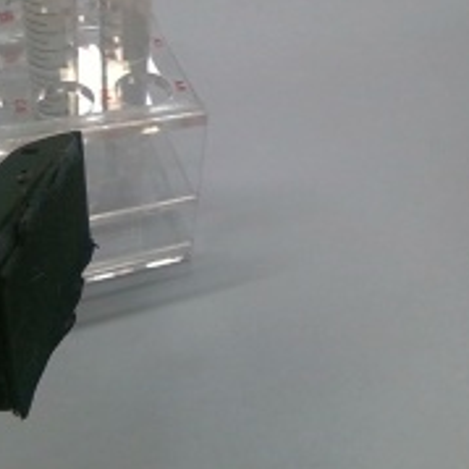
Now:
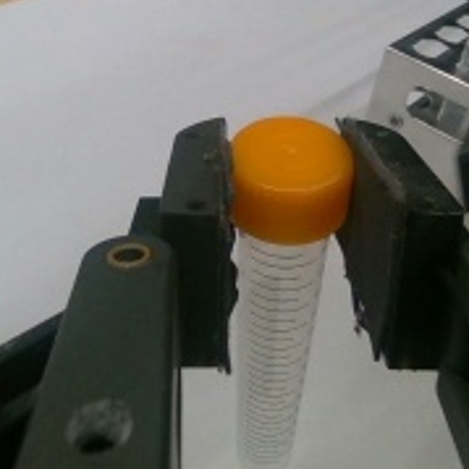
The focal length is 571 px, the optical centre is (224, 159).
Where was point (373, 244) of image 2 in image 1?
on the gripper
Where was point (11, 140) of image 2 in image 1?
[376, 65]
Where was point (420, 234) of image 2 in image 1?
on the gripper
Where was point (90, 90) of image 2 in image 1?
[443, 38]
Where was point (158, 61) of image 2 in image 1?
out of view
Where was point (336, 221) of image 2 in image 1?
on the gripper
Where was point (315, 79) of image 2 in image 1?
out of view
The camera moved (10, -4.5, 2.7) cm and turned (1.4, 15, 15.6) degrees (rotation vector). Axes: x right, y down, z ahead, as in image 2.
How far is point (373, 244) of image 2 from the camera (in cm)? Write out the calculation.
In image 1: it moves with the camera, so can't triangulate
Depth by eye ≈ 8.4 cm
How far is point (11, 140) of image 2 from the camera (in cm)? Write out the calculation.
In image 1: (376, 65)
Lens distortion: small
With the camera's turn undone = (376, 65) rotated by (-1.4, -15, -15.6) degrees = (197, 65)
Parallax in x = 197 − 11 = 186 px
Pixels from centre = 197 − 224 = -27 px
Depth = (focal length × move right − pixels from centre × move ahead) / parallax = (571 × 10 − (-27) × 2.7) / 186 = (5710 − (-72.9)) / 186 = 5782.9 / 186 = 31.1 cm
